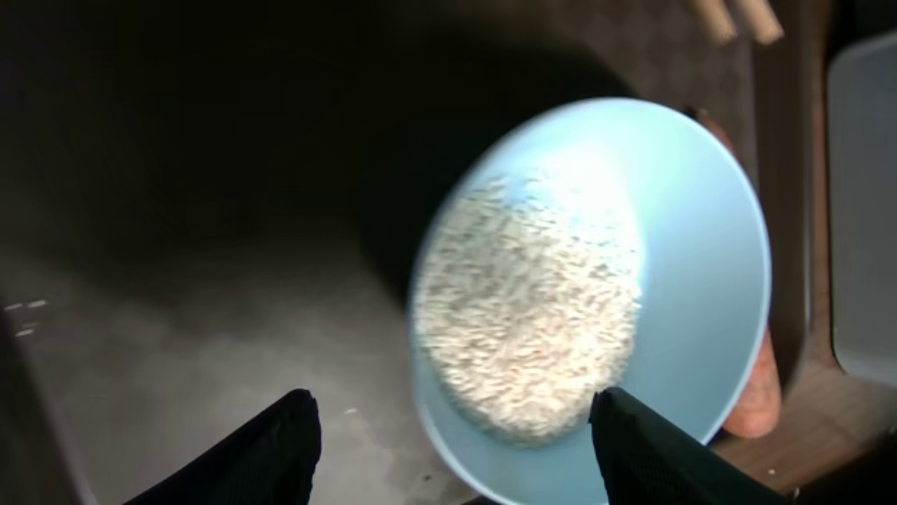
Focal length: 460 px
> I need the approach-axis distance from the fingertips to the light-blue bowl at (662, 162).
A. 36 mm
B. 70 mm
B. 70 mm
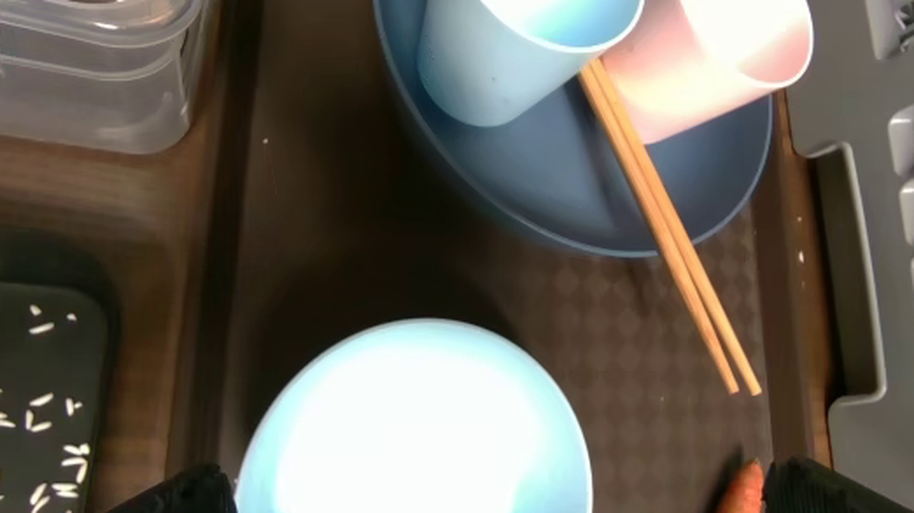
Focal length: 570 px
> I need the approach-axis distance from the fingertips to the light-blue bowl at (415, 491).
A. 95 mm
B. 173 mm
A. 95 mm
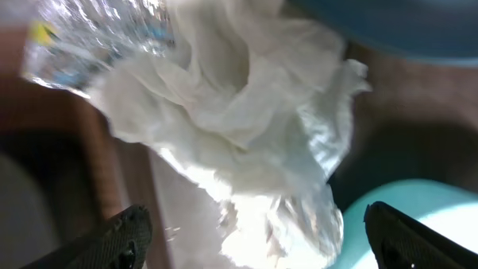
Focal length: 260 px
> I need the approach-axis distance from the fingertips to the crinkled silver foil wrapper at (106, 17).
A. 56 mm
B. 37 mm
B. 37 mm
